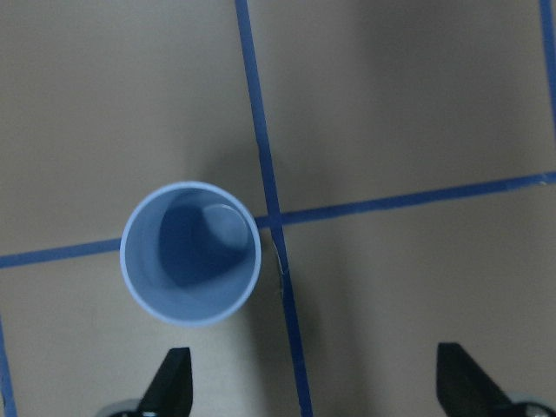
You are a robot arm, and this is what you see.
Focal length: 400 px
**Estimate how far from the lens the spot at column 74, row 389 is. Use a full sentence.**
By my estimate, the spot at column 74, row 389 is 340 mm from the camera.

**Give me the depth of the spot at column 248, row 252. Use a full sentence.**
The spot at column 248, row 252 appears at a camera distance of 334 mm.

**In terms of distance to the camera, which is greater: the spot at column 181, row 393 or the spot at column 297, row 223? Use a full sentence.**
In terms of distance to the camera, between the spot at column 181, row 393 and the spot at column 297, row 223 the larger belongs to the spot at column 297, row 223.

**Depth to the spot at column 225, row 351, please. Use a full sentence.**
By my estimate, the spot at column 225, row 351 is 340 mm from the camera.

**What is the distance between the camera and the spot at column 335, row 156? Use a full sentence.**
In this image, the depth of the spot at column 335, row 156 is roughly 333 mm.

